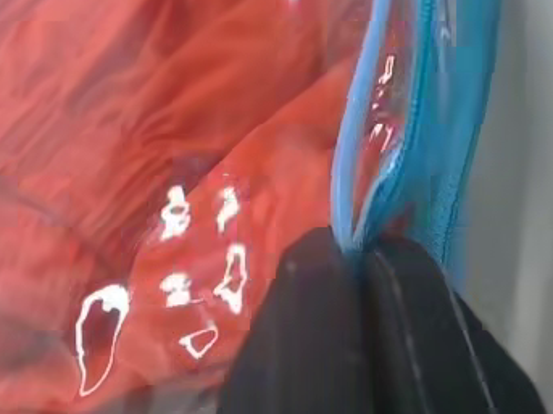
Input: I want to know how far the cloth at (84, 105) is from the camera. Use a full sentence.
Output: Measured from the camera, the cloth at (84, 105) is 0.161 m away.
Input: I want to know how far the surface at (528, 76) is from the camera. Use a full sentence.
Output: Measured from the camera, the surface at (528, 76) is 0.165 m away.
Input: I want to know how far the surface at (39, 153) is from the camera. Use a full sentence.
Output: Measured from the camera, the surface at (39, 153) is 0.160 m away.
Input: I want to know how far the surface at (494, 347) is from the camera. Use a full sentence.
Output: Measured from the camera, the surface at (494, 347) is 0.067 m away.
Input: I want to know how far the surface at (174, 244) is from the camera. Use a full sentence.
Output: Measured from the camera, the surface at (174, 244) is 0.130 m away.
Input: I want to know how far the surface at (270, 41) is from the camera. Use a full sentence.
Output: Measured from the camera, the surface at (270, 41) is 0.149 m away.
